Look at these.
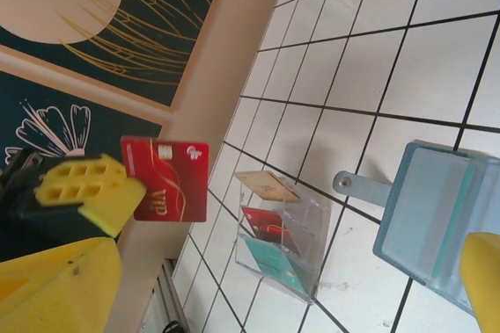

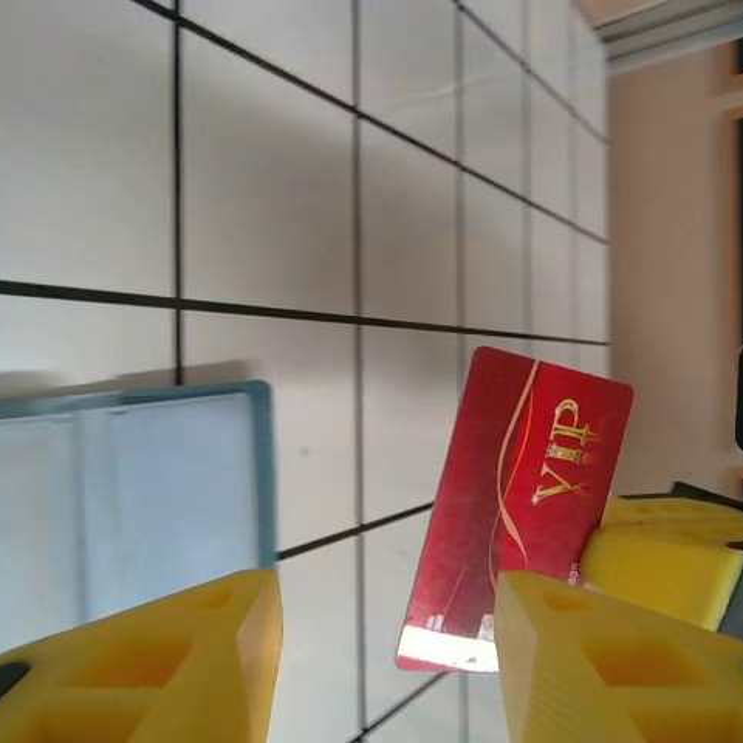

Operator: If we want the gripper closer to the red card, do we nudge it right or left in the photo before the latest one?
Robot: left
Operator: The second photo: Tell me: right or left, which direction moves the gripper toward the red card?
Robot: right
